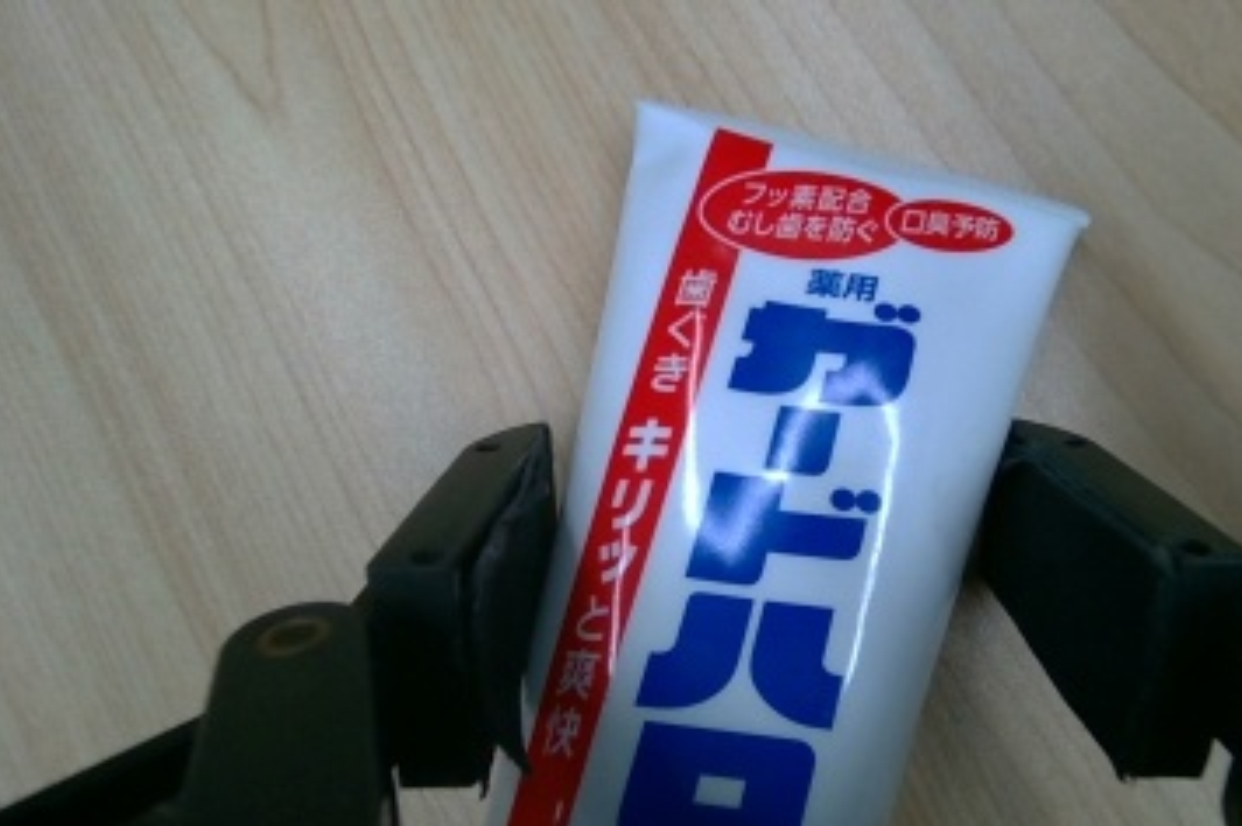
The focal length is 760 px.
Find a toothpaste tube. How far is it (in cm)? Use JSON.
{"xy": [837, 274], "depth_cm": 9.5}
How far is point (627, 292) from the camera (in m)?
0.085
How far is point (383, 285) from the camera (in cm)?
11.0
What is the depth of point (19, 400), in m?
0.109
